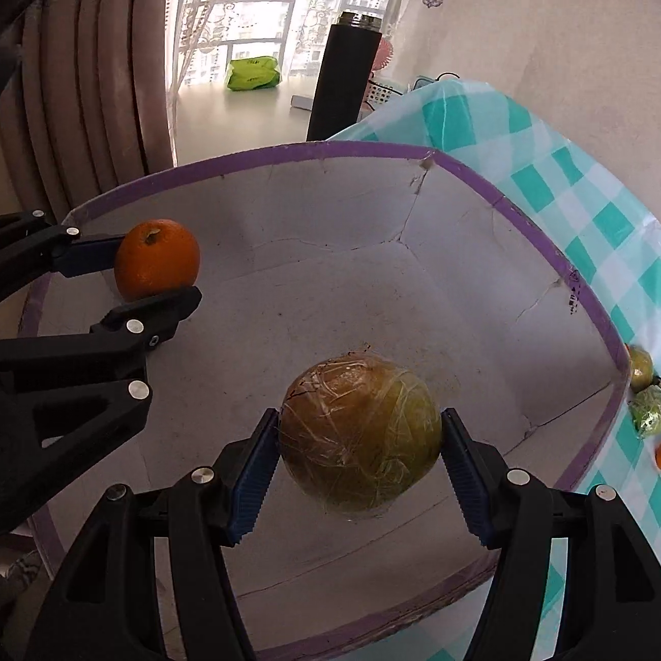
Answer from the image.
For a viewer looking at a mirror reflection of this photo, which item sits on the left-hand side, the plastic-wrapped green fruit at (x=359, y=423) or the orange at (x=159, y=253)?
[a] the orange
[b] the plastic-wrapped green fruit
[b]
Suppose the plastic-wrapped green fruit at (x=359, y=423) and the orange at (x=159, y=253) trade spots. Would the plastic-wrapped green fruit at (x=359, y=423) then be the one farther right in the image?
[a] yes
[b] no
[b]
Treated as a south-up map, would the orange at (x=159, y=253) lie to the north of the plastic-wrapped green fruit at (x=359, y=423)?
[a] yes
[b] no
[b]
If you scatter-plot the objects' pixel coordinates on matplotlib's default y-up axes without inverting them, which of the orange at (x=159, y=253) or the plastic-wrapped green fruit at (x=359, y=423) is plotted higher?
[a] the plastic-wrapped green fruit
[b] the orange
[a]
